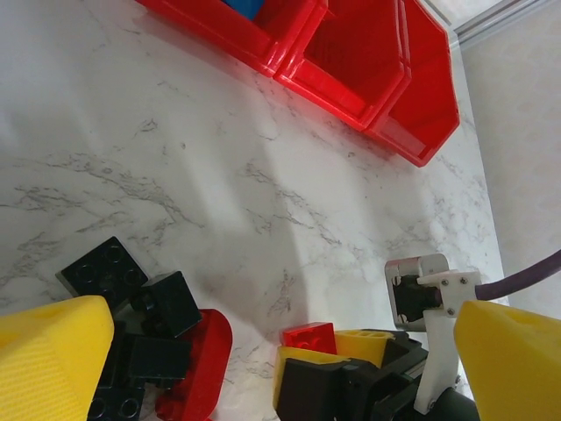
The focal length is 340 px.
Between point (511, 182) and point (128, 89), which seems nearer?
point (128, 89)

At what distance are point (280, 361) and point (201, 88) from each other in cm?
20.9

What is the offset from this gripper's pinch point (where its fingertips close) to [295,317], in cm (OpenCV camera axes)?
(1.3, 6.0, 18.7)

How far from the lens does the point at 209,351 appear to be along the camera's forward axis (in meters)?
0.196

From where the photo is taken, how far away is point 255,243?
10.72 inches

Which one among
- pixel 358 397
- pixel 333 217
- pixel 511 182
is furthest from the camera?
pixel 511 182

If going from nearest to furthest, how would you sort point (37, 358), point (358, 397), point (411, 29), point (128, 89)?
1. point (37, 358)
2. point (358, 397)
3. point (128, 89)
4. point (411, 29)

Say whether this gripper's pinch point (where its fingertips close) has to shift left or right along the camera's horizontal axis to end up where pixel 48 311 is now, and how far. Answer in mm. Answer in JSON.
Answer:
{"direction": "left", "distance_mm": 56}

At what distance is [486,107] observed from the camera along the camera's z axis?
723 millimetres

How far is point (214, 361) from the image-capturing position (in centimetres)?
19.6

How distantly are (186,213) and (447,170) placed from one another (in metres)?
0.461

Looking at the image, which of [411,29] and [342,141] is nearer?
[342,141]

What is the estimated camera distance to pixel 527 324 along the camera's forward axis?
7.8cm

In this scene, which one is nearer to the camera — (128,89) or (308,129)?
(128,89)

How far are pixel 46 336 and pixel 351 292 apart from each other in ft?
0.964

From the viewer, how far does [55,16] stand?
21.1 centimetres

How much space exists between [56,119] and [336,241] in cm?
24.5

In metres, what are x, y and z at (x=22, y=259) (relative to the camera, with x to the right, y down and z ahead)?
(-0.132, 0.026, 0.175)

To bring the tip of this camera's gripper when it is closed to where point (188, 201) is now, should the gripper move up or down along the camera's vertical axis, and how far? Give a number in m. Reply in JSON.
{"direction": "up", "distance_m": 0.035}

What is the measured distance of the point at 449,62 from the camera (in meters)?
0.429

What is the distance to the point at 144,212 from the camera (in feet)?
0.723

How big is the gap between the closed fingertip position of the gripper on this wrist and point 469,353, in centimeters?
5.1

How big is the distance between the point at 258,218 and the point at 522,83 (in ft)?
2.281

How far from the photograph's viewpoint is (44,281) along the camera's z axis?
178 mm

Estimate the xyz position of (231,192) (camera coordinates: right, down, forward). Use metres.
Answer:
(-0.037, -0.013, 0.268)

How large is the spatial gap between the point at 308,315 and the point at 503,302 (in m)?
0.480

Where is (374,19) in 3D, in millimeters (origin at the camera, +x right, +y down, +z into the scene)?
(103, -205, 369)
